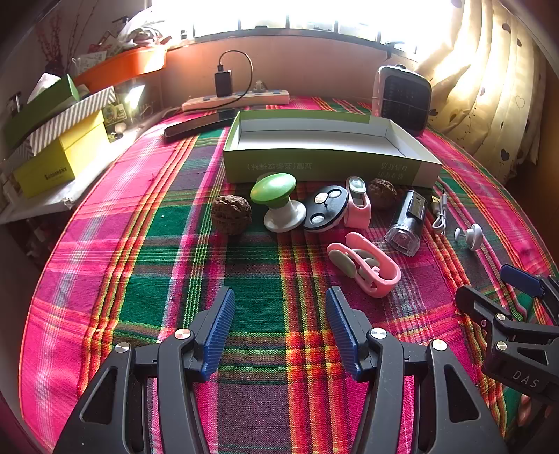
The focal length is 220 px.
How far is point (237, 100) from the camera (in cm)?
41.2
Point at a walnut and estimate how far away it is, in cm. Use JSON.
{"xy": [231, 214], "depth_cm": 14.3}
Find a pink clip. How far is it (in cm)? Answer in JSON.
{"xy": [367, 264], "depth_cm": 12.1}
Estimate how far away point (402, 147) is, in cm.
26.0
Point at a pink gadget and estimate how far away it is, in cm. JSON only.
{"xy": [358, 201], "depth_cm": 16.4}
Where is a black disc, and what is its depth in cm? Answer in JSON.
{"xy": [326, 208], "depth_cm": 15.3}
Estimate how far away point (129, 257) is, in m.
0.14
